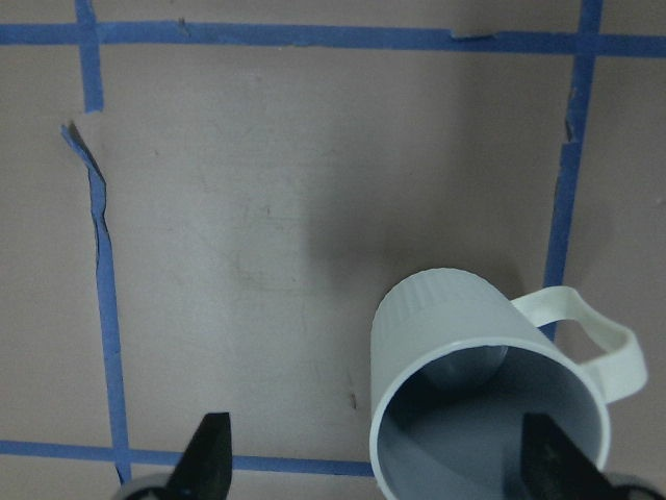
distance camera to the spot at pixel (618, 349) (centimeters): 19.4
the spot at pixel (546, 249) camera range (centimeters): 24.8
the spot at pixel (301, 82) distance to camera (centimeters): 23.3
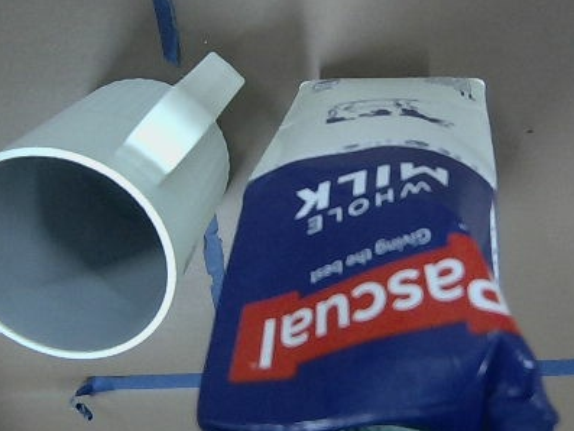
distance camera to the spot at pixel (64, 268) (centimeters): 27.9
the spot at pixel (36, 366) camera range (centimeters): 38.3
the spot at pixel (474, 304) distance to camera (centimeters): 12.3
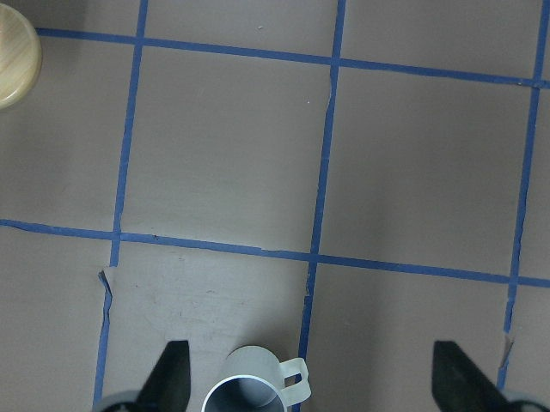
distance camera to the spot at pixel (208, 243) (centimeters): 48.2
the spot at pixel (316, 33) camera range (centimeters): 48.2
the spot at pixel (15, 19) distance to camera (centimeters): 46.8
